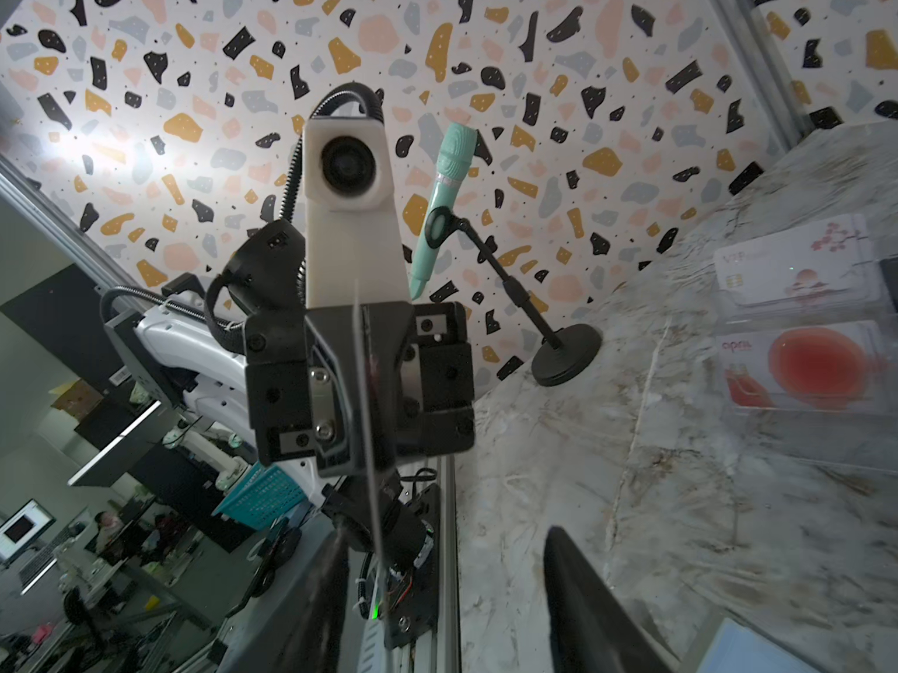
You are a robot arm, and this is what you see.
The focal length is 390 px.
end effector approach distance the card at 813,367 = 6.6 in
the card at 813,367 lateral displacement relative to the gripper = right by 9.9 in
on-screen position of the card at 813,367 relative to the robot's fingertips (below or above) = above
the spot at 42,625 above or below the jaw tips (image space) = below
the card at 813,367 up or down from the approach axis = down
